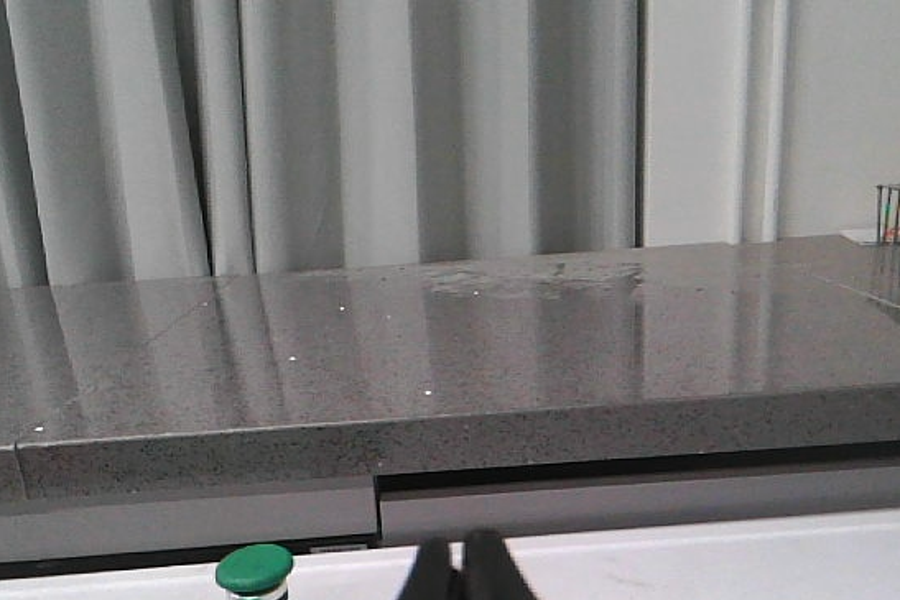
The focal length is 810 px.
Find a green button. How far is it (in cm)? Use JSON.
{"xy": [254, 567], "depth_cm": 40.1}
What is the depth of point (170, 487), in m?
0.535
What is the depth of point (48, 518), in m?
0.554
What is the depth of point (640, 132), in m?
1.085
